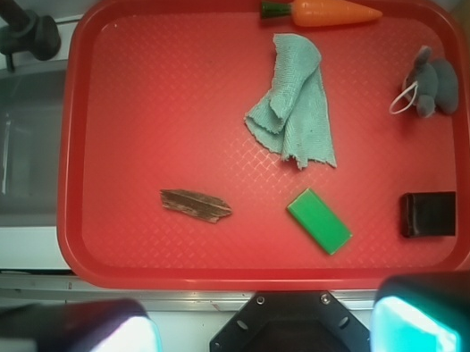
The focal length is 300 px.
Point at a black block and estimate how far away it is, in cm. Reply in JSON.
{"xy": [428, 215], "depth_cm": 27.7}
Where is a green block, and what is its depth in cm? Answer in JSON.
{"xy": [319, 221], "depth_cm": 28.7}
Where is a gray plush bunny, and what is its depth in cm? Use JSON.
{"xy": [430, 82], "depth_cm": 26.3}
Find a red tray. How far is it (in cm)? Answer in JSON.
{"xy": [113, 104], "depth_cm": 29.9}
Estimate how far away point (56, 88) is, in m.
0.300
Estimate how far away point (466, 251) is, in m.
0.286
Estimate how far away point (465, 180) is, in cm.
29.3
